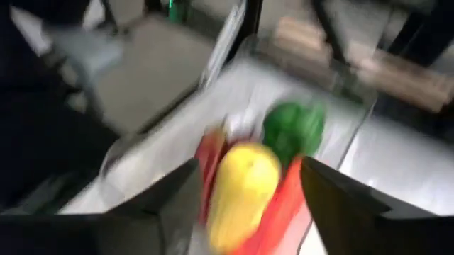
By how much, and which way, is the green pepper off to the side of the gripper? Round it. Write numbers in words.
Right six centimetres
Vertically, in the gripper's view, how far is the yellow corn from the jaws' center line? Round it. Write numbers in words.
Down six centimetres
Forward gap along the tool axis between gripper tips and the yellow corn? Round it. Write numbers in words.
Seven centimetres
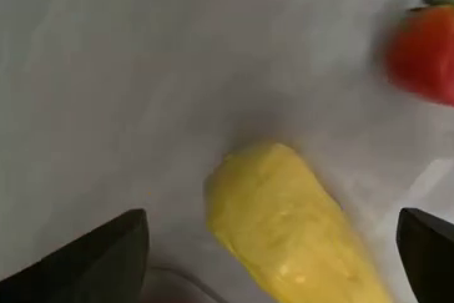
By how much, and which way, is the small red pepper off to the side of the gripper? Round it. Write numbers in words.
Right five centimetres
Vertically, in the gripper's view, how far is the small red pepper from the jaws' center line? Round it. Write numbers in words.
Up five centimetres
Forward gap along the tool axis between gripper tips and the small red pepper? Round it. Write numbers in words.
Two centimetres
